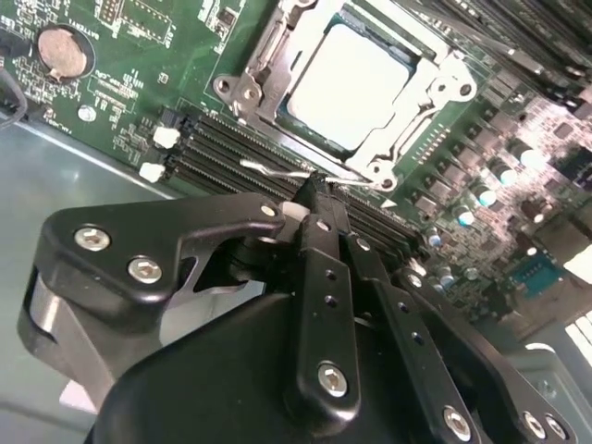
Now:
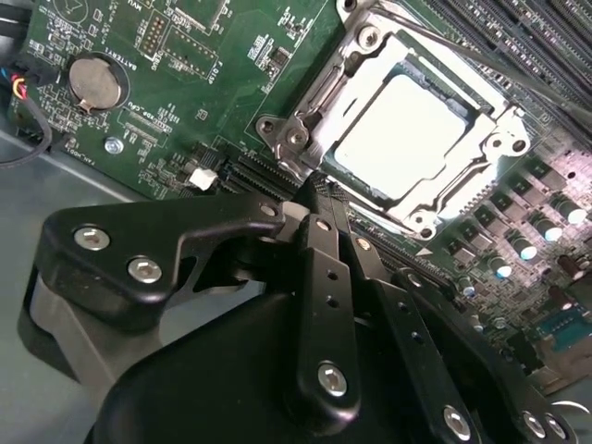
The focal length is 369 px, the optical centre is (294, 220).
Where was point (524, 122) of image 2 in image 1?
[468, 65]
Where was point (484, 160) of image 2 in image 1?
[432, 106]
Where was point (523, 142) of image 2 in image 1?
[469, 86]
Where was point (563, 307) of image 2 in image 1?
[528, 252]
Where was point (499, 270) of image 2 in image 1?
[460, 217]
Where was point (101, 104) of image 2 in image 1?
[69, 73]
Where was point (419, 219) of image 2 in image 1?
[376, 169]
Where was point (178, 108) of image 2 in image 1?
[141, 73]
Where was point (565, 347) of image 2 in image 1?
[536, 294]
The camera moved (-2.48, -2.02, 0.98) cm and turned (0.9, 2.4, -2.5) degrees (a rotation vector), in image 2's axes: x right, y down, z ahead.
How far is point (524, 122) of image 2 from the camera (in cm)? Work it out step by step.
Match in image 1: (468, 65)
Lens distortion: small
Corrected for the turn = (468, 65) rotated by (-0.9, -2.4, 2.5) degrees = (455, 82)
Disparity in x = 455 - 524 = -69 px
Pixels from centre = 455 - 294 = 161 px
Depth = (focal length * move right - pixels from centre * move ahead) / disparity = (369 * (-2.48) - 161 * 0.98) / (-69) = (-915.12 - 157.78) / (-69) = -1072.9 / (-69) = 15.5 cm
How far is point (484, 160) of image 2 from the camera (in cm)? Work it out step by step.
Match in image 1: (432, 106)
Lens distortion: small
Corrected for the turn = (432, 106) rotated by (-0.9, -2.4, 2.5) degrees = (419, 120)
Disparity in x = 419 - 484 = -65 px
Pixels from centre = 419 - 294 = 125 px
Depth = (focal length * move right - pixels from centre * move ahead) / disparity = (369 * (-2.48) - 125 * 0.98) / (-65) = (-915.12 - 122.5) / (-65) = -1037.62 / (-65) = 16.0 cm
